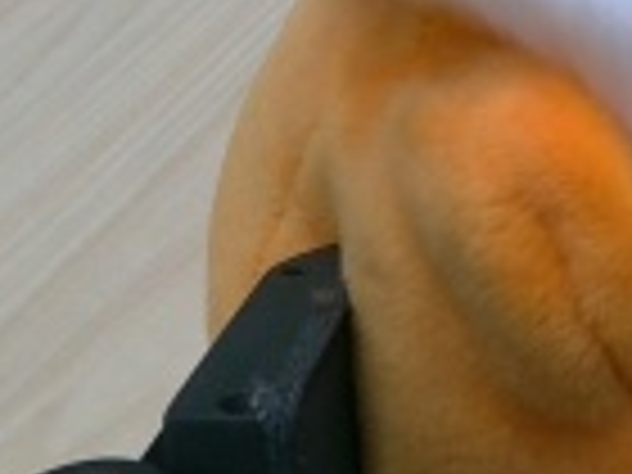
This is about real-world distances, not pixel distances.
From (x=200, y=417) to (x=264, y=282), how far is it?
0.072 feet

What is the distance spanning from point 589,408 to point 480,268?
14mm

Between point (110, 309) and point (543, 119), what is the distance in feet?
0.638

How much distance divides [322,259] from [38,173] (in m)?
0.222

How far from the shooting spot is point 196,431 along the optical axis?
0.071 meters

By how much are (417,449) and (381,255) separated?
0.054 ft

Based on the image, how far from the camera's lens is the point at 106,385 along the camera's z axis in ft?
0.781

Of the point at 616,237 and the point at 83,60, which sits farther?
the point at 83,60

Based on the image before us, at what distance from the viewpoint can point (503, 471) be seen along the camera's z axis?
0.078m

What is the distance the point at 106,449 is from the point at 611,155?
174mm

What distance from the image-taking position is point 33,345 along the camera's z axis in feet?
0.833

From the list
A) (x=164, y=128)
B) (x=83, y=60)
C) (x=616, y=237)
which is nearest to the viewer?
(x=616, y=237)

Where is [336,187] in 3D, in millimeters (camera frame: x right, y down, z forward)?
(2, -4, 90)

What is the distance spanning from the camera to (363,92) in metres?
0.088

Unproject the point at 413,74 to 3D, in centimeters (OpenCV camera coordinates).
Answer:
(0.8, -1.4, 8.5)

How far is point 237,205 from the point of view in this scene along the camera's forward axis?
0.345 feet

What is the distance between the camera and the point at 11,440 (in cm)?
23.6

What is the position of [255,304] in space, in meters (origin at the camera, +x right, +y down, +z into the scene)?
(-0.005, 0.006, 0.087)

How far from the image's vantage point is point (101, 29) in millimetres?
345

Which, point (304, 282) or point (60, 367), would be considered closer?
point (304, 282)

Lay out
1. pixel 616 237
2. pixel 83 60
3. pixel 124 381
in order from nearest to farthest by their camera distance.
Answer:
pixel 616 237, pixel 124 381, pixel 83 60

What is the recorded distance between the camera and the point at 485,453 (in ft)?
0.257

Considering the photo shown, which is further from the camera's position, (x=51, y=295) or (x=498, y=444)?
(x=51, y=295)
